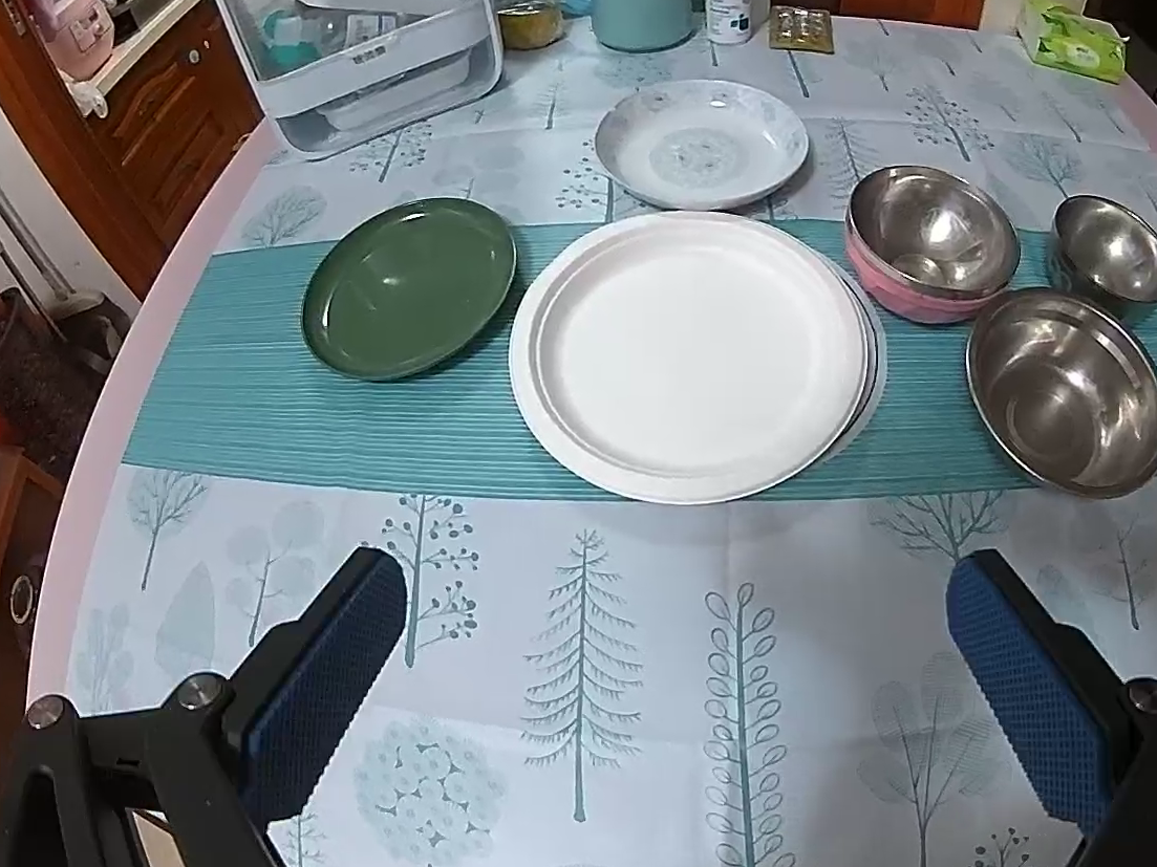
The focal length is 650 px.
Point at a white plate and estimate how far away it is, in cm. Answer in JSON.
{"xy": [706, 142], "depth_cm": 54.6}
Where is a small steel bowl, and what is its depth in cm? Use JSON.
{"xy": [1068, 387], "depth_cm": 38.7}
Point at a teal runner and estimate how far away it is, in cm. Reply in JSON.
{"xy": [240, 396], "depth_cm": 42.0}
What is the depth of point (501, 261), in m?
0.459
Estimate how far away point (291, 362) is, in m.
0.436
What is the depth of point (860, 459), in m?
0.377
